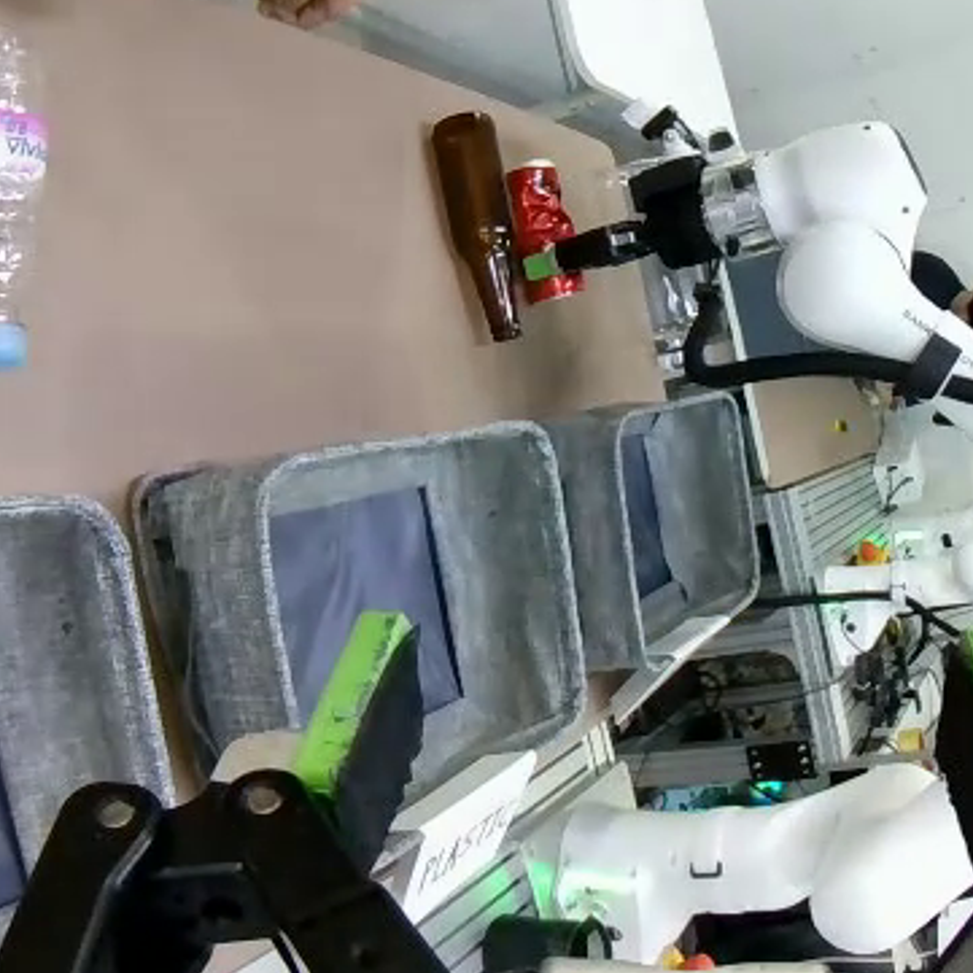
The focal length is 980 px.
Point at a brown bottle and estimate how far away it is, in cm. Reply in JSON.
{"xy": [467, 152], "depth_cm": 79.6}
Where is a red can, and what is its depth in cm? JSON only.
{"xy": [532, 184], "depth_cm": 88.2}
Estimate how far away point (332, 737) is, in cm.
11.8
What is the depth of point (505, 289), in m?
0.81
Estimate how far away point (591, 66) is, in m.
1.16
